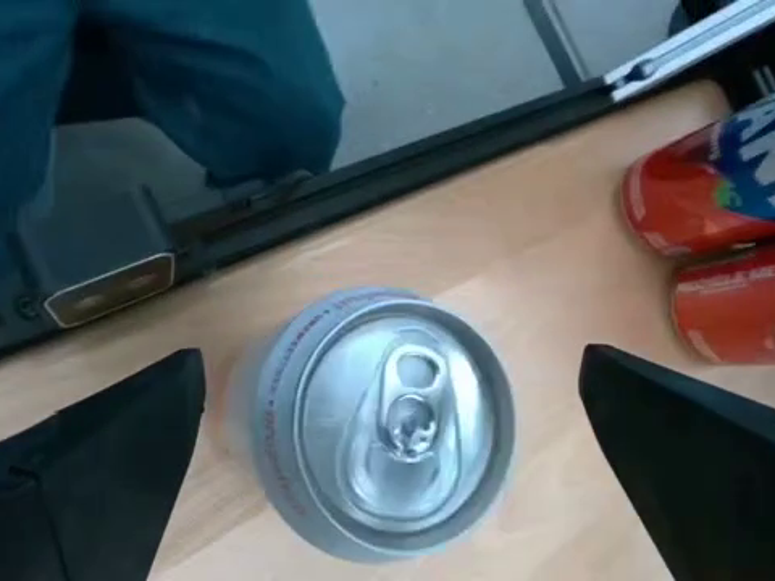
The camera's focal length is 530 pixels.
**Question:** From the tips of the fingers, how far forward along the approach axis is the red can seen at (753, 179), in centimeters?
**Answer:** 16.3cm

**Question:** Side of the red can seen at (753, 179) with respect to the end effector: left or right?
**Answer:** right

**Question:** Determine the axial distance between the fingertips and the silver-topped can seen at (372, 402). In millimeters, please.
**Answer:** 6mm

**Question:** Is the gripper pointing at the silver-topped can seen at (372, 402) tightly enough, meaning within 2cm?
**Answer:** yep

